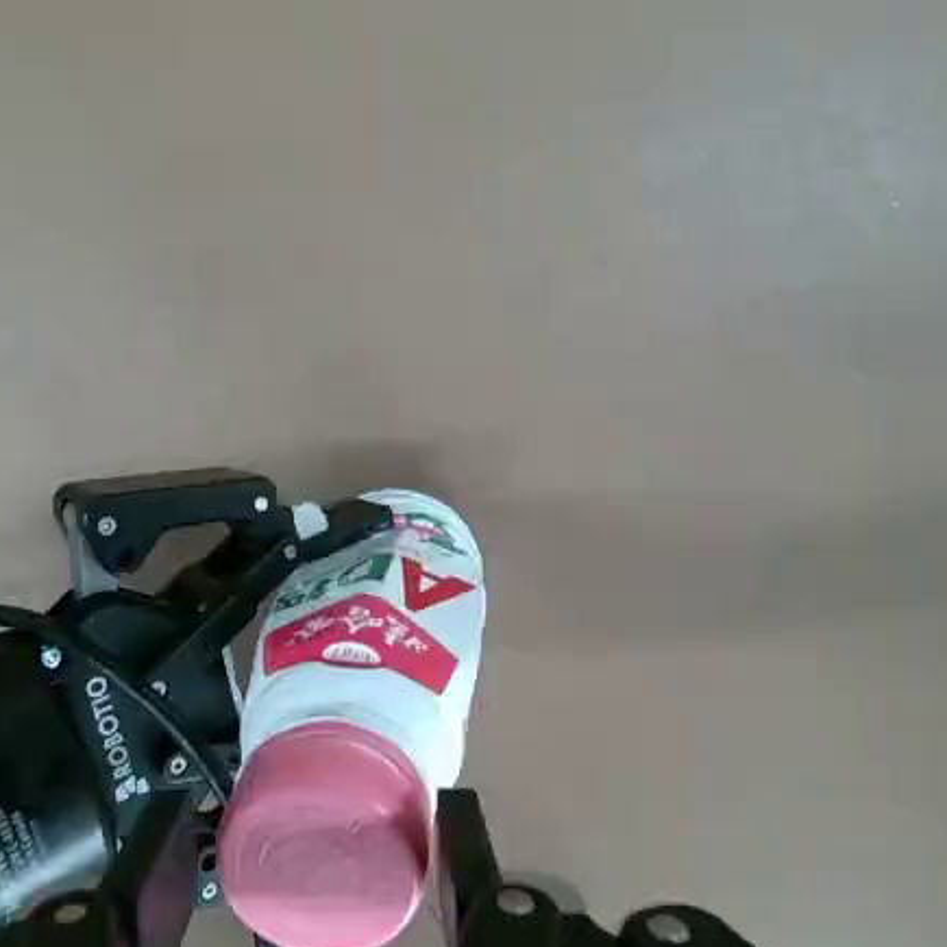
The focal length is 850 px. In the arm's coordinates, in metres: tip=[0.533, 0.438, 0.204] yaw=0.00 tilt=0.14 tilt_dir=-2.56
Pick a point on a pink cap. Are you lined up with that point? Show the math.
Pink cap: pixel (318, 841)
Spot straight below the gripper: (320, 821)
Gap right in the image ≈ 0.000 m
Gap up in the image ≈ 0.000 m
Image right, in the arm's axes = (cos(yaw), sin(yaw)) = (cos(0.00), sin(0.00)) = (1.000, 0.000)
Image up, in the arm's axes = (-sin(yaw), cos(yaw)) = (0.000, 1.000)
Move = gap right × image right + gap up × image up = 0.000 × (1.000, 0.000) + 0.000 × (0.000, 1.000) = (0.000, 0.000) m
New position = tip + move = (0.533, 0.438) + (0.000, 0.000) = (0.533, 0.438) m
Distance to move = √(0.000² + 0.000²) = 0.000 m
Lined up (within 0.02 m)? 0.000 < 0.02, so yes
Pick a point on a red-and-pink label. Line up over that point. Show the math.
Red-and-pink label: pixel (377, 617)
Spot straight below the gripper: (320, 821)
Gap right in the image ≈ 0.004 m
Gap up in the image ≈ 0.023 m
Image right, in the arm's axes = (cos(yaw), sin(yaw)) = (cos(0.00), sin(0.00)) = (1.000, 0.000)
Image up, in the arm's axes = (-sin(yaw), cos(yaw)) = (0.000, 1.000)
Move = gap right × image right + gap up × image up = 0.004 × (1.000, 0.000) + 0.023 × (0.000, 1.000) = (0.004, 0.023) m
New position = tip + move = (0.533, 0.438) + (0.004, 0.023) = (0.537, 0.461) m
Distance to move = √(0.004² + 0.023²) = 0.023 m
Already lined up (within 0.02 m)? 0.023 ≥ 0.02, so no
